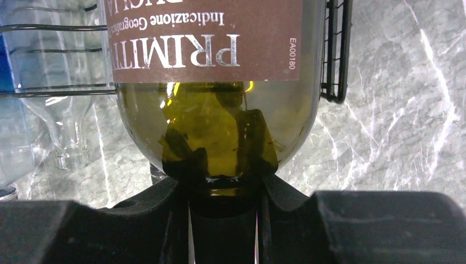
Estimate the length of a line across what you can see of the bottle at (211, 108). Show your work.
True size ≈ 7.8 cm
Opposite edges: (119, 108), (316, 108)
Size in the image = 316 - 119 = 197 px
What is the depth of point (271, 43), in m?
0.08
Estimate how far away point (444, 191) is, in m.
0.27
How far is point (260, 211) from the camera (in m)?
0.10
